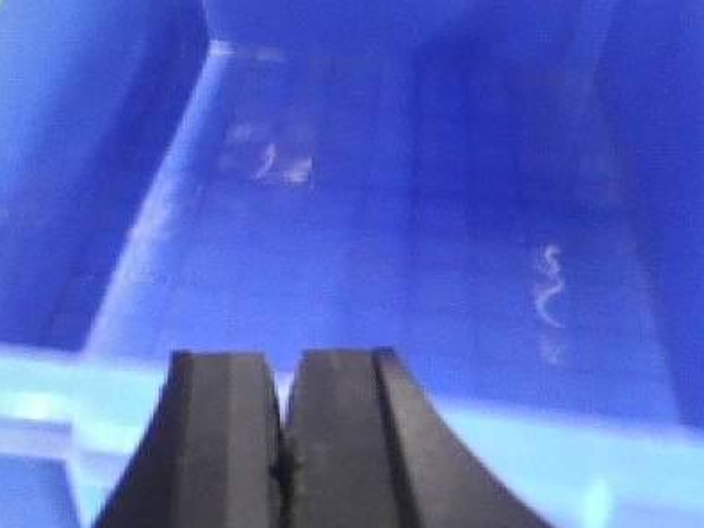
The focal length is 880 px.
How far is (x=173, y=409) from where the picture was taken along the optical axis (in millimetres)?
100

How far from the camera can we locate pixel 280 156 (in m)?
0.560

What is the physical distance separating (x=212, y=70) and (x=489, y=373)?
12.44 inches

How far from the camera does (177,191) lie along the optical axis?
0.527 meters

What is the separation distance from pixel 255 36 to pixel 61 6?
23.6 cm

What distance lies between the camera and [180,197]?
52.3 cm

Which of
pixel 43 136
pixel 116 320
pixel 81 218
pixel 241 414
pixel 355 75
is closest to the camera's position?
pixel 241 414

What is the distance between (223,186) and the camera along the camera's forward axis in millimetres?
534

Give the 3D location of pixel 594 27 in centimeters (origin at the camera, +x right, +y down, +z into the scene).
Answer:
(16.7, -16.4, 61.5)

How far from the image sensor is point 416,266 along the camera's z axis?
493 mm

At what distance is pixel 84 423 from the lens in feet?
0.691

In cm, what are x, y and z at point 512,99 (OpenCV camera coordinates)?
(11.2, -11.5, 61.9)

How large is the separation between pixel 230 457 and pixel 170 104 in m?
0.532

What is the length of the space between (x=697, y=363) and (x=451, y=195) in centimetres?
17.3

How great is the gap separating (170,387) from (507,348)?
0.364 metres

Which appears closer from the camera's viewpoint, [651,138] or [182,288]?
[182,288]

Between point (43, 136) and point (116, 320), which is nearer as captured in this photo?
point (43, 136)

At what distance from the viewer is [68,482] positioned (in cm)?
24.0

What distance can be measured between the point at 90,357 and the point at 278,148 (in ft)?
0.646

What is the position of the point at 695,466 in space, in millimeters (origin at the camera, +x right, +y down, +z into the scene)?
(78, 45, 216)

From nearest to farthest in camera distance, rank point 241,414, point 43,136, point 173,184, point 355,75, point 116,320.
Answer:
1. point 241,414
2. point 43,136
3. point 116,320
4. point 173,184
5. point 355,75

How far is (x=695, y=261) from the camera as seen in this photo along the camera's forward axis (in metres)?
0.434
